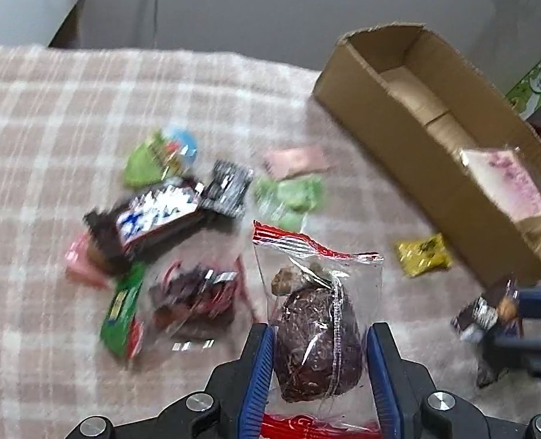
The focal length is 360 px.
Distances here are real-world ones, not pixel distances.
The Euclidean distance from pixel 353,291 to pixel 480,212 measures 6.6 inches.
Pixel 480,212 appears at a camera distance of 9.1 inches.
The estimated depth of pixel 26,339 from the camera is 6.2 inches.
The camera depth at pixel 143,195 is 7.7 inches.
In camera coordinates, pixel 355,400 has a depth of 4.4 inches.
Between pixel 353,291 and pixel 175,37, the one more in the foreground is pixel 353,291.
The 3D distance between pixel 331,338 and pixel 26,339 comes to 6.5 inches.
